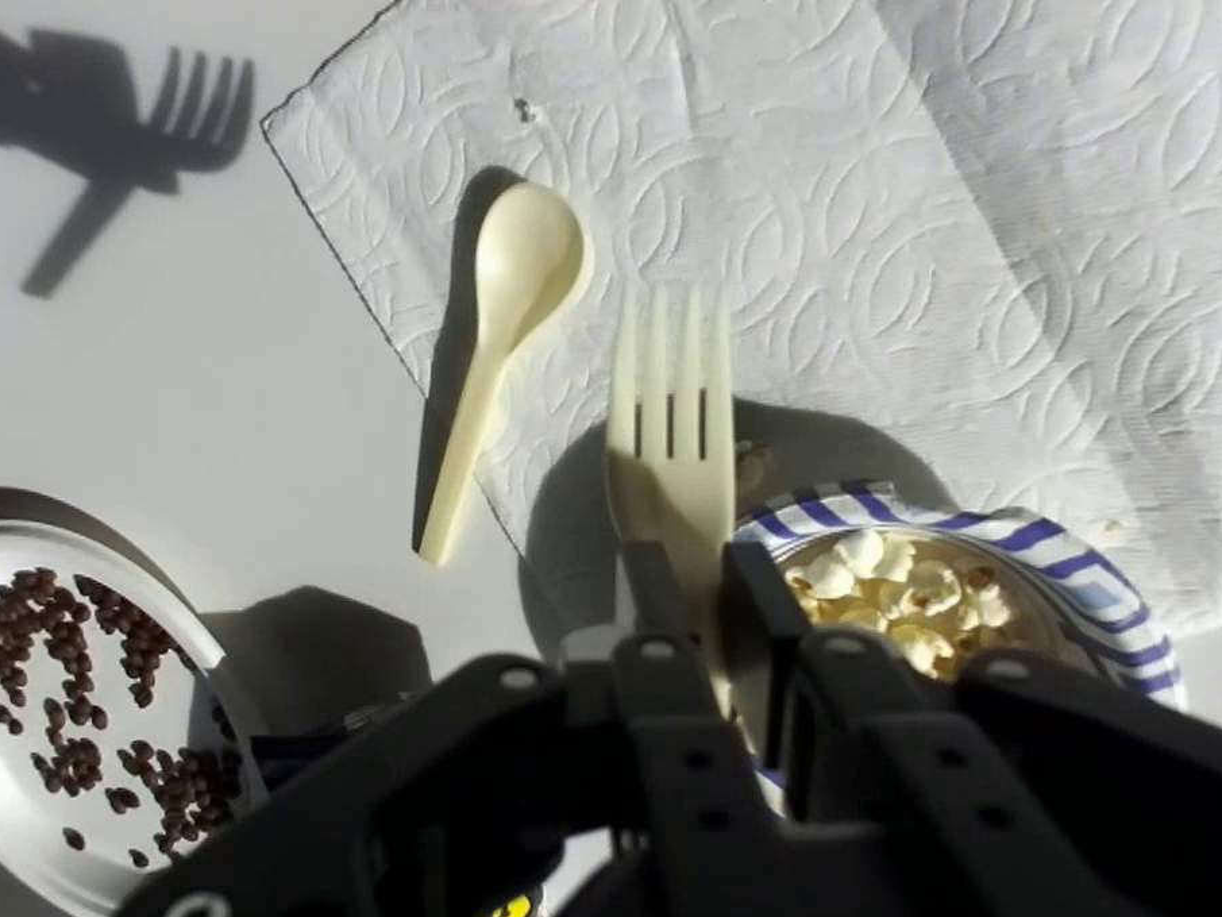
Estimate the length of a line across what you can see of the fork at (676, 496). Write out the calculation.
Real size ≈ 2.3 cm
Edge pixels: (609, 496), (733, 496)
Size in the image = 733 - 609 = 124 px
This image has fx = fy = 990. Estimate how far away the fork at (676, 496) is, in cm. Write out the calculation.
Depth = focal length × real size / size in the image = 990 × 2.3 / 124 = 18.4 cm
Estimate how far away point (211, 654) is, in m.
0.408
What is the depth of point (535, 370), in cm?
33.2
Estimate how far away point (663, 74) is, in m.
0.284
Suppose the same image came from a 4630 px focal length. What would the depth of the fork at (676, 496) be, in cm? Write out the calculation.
Depth = focal length × real size / size in the image = 4630 × 2.3 / 124 = 85.9 cm
